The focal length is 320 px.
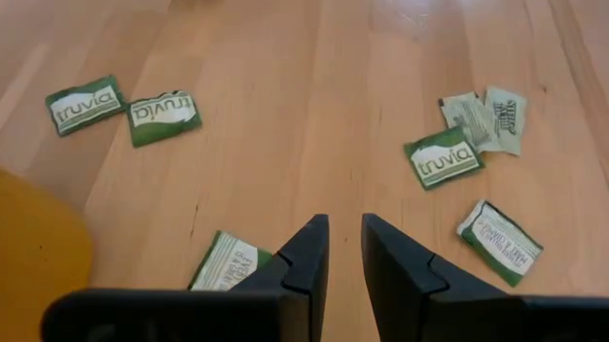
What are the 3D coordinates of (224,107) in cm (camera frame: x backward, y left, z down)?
(-24.8, 6.3, -5.0)

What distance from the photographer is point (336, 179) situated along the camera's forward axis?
0.743 ft

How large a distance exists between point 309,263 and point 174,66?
246 millimetres

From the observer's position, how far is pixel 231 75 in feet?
0.860

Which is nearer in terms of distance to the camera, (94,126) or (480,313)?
(480,313)

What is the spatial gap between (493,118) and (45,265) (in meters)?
0.312

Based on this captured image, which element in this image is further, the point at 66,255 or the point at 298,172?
the point at 298,172

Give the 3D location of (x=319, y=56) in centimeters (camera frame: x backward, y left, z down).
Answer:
(-27.8, -1.3, -10.0)

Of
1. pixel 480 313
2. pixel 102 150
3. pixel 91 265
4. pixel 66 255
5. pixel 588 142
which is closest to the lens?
pixel 480 313

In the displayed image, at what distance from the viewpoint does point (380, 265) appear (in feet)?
0.265

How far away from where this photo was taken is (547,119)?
0.260 meters

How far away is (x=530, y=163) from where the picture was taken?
0.241 metres

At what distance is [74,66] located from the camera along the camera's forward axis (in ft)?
0.838

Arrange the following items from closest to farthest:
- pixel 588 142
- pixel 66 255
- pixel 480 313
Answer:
pixel 480 313, pixel 66 255, pixel 588 142

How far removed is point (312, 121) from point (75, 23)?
8.99 inches

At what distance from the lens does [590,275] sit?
20.5 cm

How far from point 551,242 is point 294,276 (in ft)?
0.757

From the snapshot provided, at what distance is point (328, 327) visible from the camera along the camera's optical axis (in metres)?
0.182

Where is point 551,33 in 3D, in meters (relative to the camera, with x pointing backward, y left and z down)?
(-0.306, -0.242, -0.135)

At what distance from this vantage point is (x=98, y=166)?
21.8 cm

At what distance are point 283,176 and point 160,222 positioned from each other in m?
0.087

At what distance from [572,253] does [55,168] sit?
35.9 centimetres

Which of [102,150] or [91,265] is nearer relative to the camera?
[91,265]
